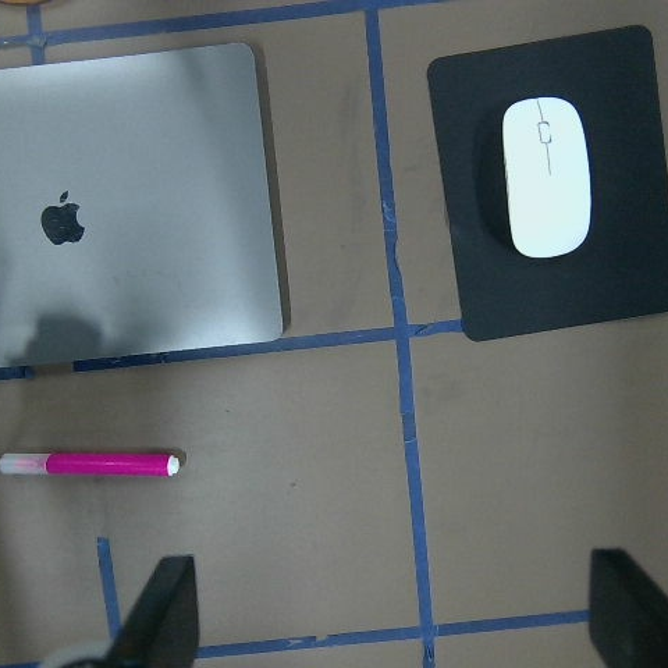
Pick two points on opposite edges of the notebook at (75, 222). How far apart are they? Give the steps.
Real size ≈ 21.3 cm
Endpoints: (59, 65), (90, 358)
Apparent size = √((90 - 59)² + (358 - 65)²) = 295 px
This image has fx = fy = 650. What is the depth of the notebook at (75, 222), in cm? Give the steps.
Distance = focal length × real size / apparent size = 650 × 21.3 / 295 = 46.9 cm
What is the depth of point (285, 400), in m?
0.494
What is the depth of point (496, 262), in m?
0.483
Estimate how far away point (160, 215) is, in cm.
47.5
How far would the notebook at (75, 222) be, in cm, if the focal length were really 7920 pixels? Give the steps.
Distance = focal length × real size / apparent size = 7920 × 21.3 / 295 = 571.9 cm
